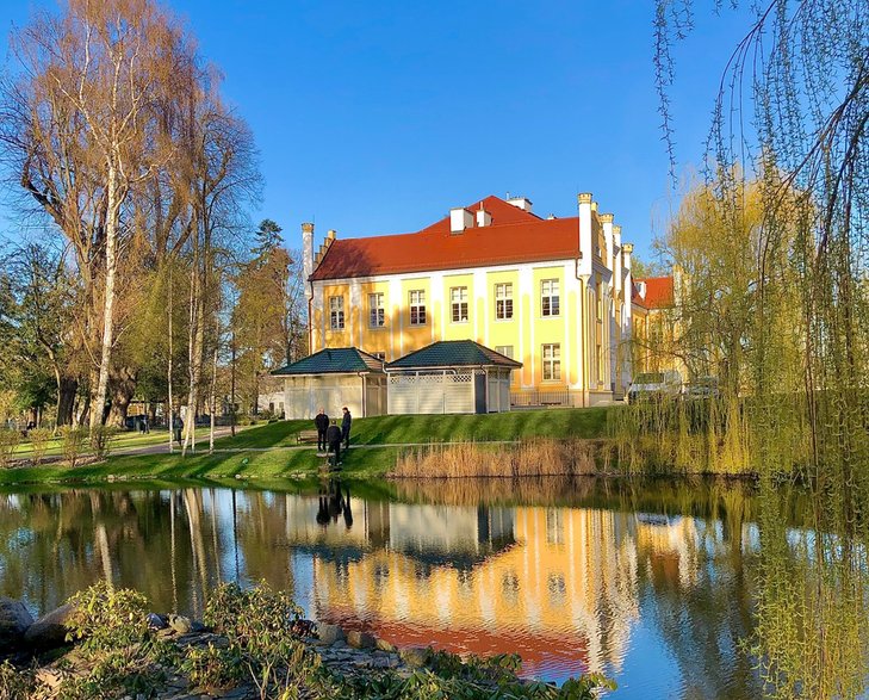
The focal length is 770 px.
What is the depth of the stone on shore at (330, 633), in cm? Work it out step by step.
Edges: (316, 632), (343, 632)
Real size ≈ 30.6 cm
Apparent size = 343 − 316 = 27 px
Depth = focal length × real size ÷ apparent size = 770 × 30.6 ÷ 27 = 872.7 cm
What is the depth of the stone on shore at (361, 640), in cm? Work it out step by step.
Edges: (346, 637), (376, 642)
Real size ≈ 32.6 cm
Apparent size = √((376 − 346)² + (642 − 637)²) = 30 px
Depth = focal length × real size ÷ apparent size = 770 × 32.6 ÷ 30 = 836.7 cm
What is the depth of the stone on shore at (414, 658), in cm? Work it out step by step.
Edges: (399, 657), (432, 657)
Real size ≈ 32.6 cm
Apparent size = 432 − 399 = 33 px
Depth = focal length × real size ÷ apparent size = 770 × 32.6 ÷ 33 = 760.7 cm
